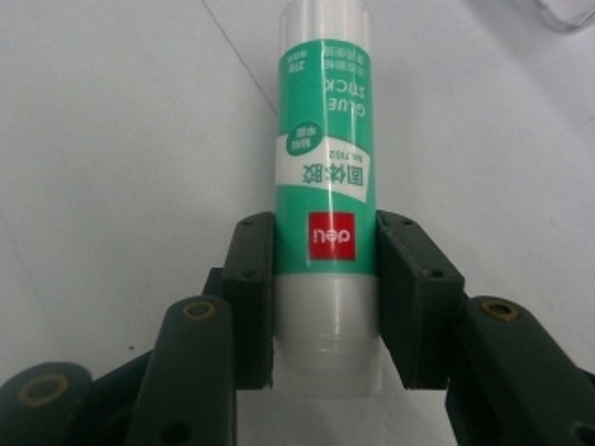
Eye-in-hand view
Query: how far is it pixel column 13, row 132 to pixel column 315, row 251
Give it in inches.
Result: It comes to 5 in.
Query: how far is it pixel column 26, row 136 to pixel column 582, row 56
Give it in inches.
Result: It comes to 7 in.
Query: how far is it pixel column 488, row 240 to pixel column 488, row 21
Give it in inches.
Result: It comes to 3 in.
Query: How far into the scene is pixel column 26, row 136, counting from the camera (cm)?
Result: Depth: 13 cm.
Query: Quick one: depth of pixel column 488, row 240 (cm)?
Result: The depth is 12 cm.
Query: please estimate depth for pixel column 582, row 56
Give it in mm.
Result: 136 mm from the camera.
